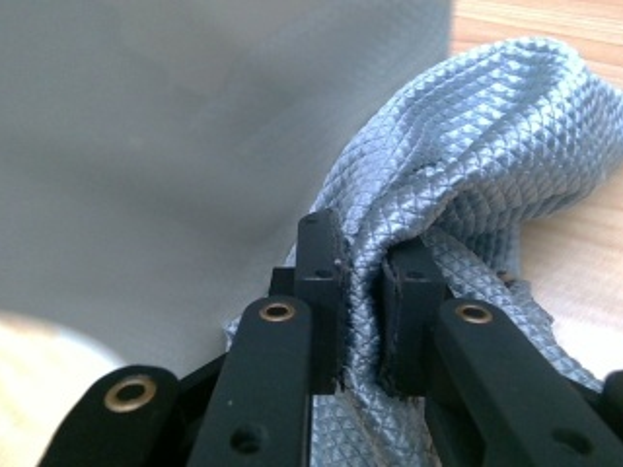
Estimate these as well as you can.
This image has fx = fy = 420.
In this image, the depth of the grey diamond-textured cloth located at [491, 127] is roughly 0.092 m.
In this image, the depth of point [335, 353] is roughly 0.082 m.
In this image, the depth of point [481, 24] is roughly 0.191 m.
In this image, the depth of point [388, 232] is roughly 0.089 m.
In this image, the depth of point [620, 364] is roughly 0.111 m.
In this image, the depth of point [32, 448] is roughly 0.131 m.
